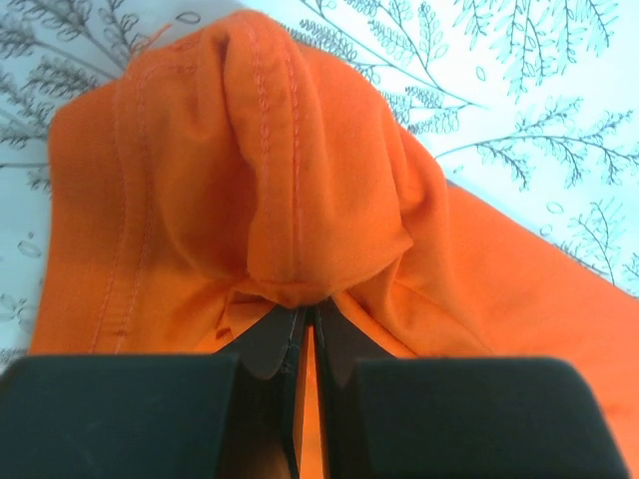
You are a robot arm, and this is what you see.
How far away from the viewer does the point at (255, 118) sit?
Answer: 0.099m.
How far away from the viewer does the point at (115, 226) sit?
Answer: 0.123m.
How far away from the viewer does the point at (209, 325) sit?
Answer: 0.146m.
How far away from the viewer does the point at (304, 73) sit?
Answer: 0.098m.
